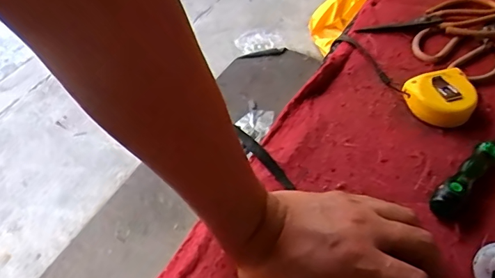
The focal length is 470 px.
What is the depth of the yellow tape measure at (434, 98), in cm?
51.3
